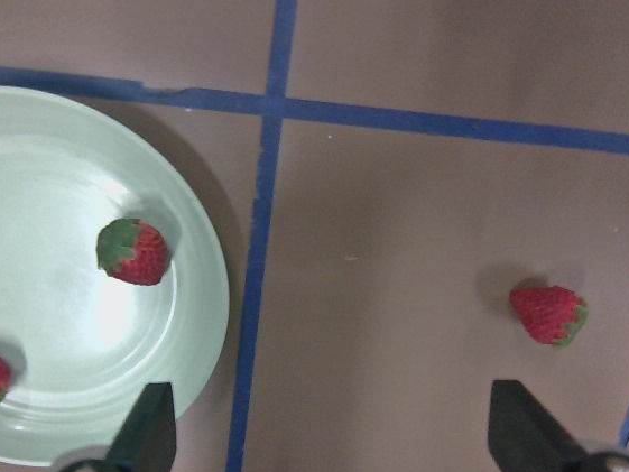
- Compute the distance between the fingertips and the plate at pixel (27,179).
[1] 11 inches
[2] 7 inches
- [2] 7 inches
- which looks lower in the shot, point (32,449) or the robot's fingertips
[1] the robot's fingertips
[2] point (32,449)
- [2] point (32,449)
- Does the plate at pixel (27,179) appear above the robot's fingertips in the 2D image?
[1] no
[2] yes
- [2] yes
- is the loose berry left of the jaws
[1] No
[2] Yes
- [1] No
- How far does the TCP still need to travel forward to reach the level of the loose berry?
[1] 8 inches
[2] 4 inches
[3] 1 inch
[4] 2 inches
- [2] 4 inches
